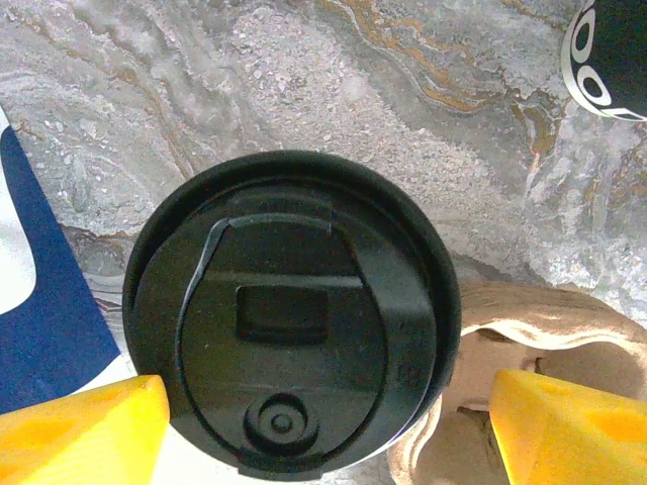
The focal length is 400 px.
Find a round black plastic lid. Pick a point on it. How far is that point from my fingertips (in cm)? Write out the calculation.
Where the fingertips would meet: at (329, 392), depth ≈ 9.3 cm
Round black plastic lid: at (288, 313), depth ≈ 8.7 cm
Forward = object depth - fingertip depth = 8.7 - 9.3 = -0.6 cm
Right of the fingertips ≈ -0.9 cm
Down from the fingertips ≈ -2.0 cm
Total distance = √(forward² + right² + down²) = √((-0.6)² + (-0.9)² + (-2.0)²) = 2.3 cm
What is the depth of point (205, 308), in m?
0.086
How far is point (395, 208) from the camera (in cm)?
9.0
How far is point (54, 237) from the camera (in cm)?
20.7
